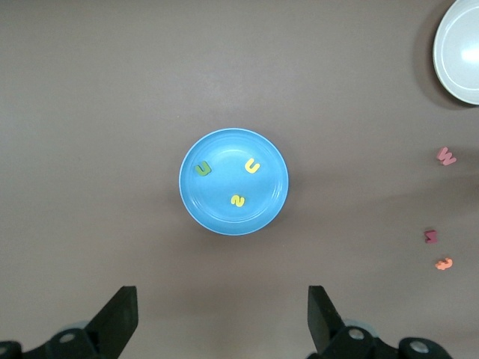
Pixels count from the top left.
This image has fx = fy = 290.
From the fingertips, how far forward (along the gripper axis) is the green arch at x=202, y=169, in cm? Estimated 37.5 centimetres.
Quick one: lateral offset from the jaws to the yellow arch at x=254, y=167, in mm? It comes to 33 millimetres to the right.
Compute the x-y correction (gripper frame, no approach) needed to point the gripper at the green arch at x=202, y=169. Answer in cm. Move the gripper 6.3 centimetres to the left and 5.4 centimetres up.
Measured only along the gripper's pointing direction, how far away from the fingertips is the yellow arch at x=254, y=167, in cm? Approximately 37.7 centimetres.
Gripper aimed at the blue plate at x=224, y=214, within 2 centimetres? Nope.
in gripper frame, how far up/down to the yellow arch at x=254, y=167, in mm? It's 57 millimetres up.
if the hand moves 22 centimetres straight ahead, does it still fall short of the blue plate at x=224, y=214 Yep.
